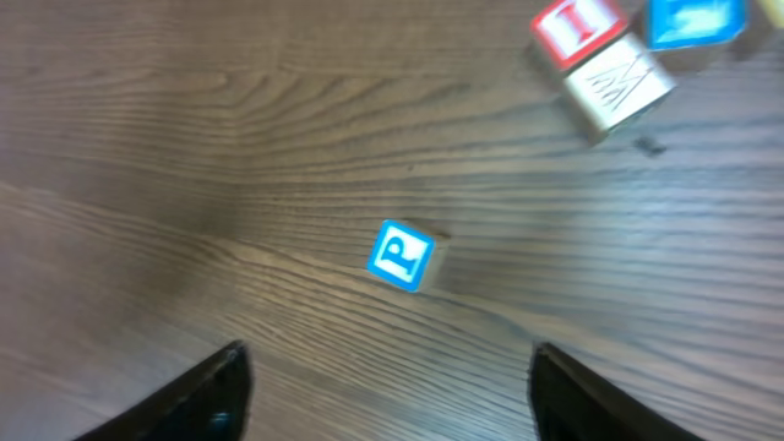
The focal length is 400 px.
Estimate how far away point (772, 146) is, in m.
0.172
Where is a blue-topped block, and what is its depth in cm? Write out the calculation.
Position in the image: (409, 250)
Edge pixels: (395, 284), (417, 230)
Size in the image = sqrt((417 - 395)^2 + (284 - 230)^2) = 58 px
Real size: about 3.1 cm
Distance = focal length * real size / size in the image = 400 * 3.1 / 58 = 21.4 cm
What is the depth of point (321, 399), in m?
0.257
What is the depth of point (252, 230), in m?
0.283
